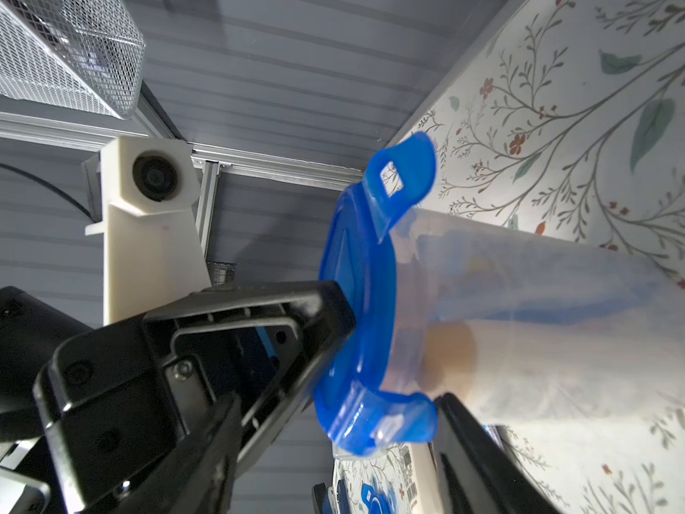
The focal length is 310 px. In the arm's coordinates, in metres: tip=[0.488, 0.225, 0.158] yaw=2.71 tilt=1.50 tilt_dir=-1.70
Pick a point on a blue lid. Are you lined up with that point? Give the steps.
Blue lid: at (360, 407)
Going straight down, the gripper lands at: (341, 409)
Gap right in the image ≈ 0.014 m
Gap up in the image ≈ -0.004 m
Image right, in the arm's axes = (cos(yaw), sin(yaw)) = (cos(2.71), sin(2.71)) = (-0.908, 0.418)
Image up, in the arm's axes = (-sin(yaw), cos(yaw)) = (-0.418, -0.908)
Move = gap right × image right + gap up × image up = 0.014 × (-0.908, 0.418) + (-0.004) × (-0.418, -0.908) = (-0.011, 0.009) m
Goal = tip + move = (0.488, 0.225) + (-0.011, 0.009) = (0.477, 0.234) m
Length of the move = √((-0.011)² + 0.009²) = 0.014 m
Lined up (within 0.02 m)? 0.014 < 0.02, so yes
